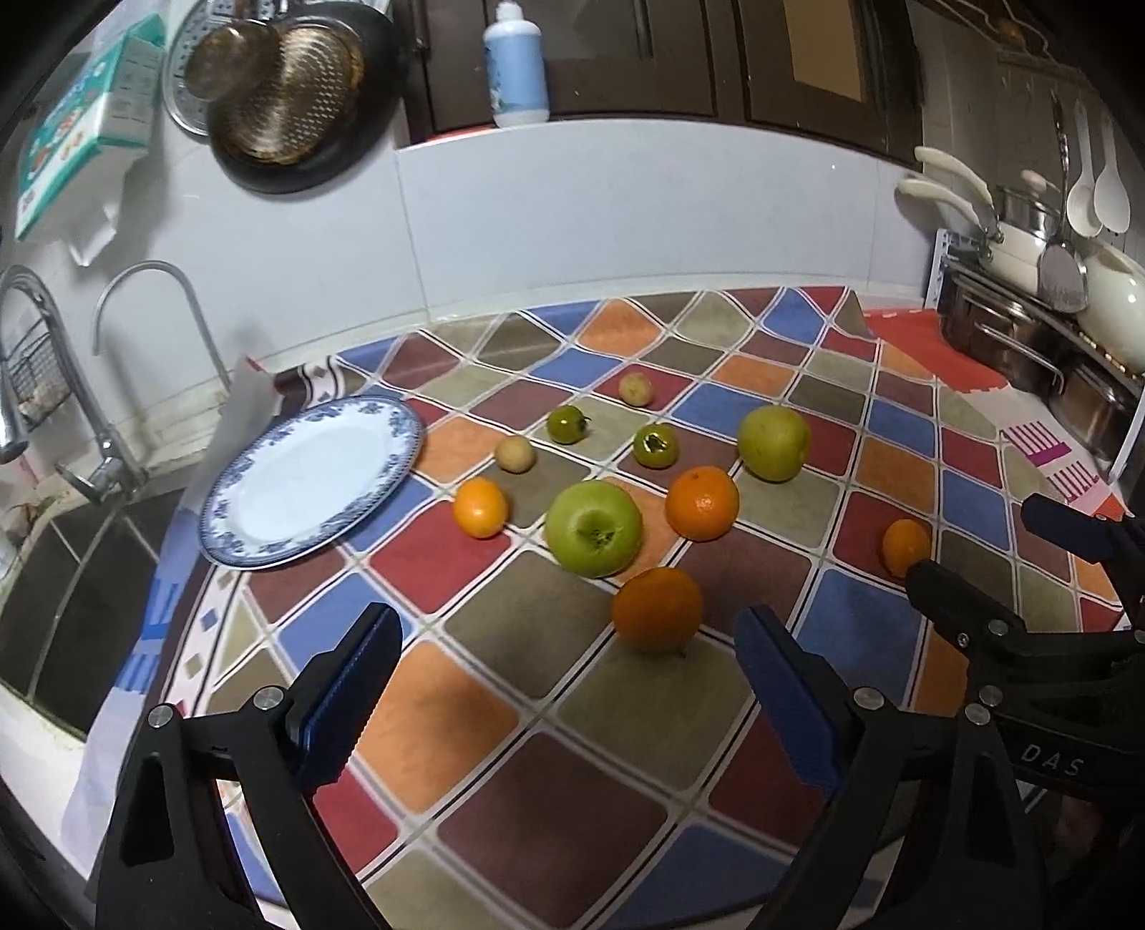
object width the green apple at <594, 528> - 5cm
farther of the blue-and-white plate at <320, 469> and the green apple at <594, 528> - The blue-and-white plate
